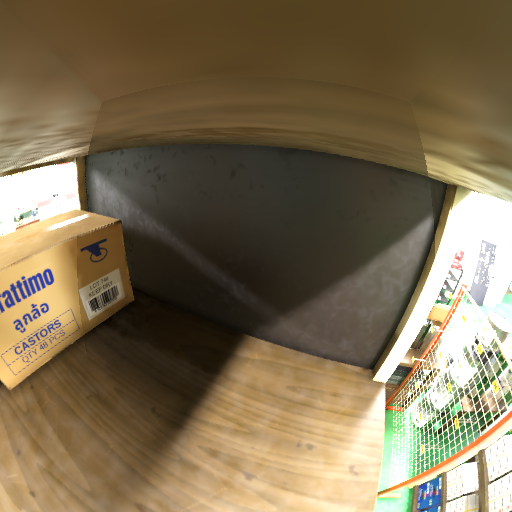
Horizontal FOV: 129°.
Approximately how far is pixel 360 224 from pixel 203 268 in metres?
0.396

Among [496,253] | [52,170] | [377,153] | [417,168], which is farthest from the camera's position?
[52,170]

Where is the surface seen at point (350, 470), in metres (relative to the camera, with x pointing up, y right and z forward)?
(-0.399, 0.176, 0.262)

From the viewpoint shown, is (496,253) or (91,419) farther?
(496,253)

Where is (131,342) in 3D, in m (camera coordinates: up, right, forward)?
(-0.233, -0.335, 0.520)

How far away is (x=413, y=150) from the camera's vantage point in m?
0.116

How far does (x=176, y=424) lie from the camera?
13.51 inches

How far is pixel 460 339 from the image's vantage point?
255.2 cm

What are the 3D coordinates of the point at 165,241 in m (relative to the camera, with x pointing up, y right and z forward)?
(0.041, -0.255, 0.607)

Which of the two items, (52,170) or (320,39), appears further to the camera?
(52,170)

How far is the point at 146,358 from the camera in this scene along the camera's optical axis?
0.483 m

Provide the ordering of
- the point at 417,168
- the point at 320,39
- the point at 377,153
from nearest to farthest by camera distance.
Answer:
the point at 320,39
the point at 377,153
the point at 417,168

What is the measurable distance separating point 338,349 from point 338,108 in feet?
1.858

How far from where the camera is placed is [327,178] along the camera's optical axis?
39.3 centimetres

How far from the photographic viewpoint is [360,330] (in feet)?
1.569

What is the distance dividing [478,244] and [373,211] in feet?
18.658

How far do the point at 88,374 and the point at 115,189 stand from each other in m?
0.554

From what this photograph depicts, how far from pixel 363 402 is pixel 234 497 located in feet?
1.130

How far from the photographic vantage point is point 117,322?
57.6 cm

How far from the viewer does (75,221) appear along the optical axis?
537mm

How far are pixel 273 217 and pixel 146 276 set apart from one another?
0.492 m

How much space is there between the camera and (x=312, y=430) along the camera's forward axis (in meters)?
0.354

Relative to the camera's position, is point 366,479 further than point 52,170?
No
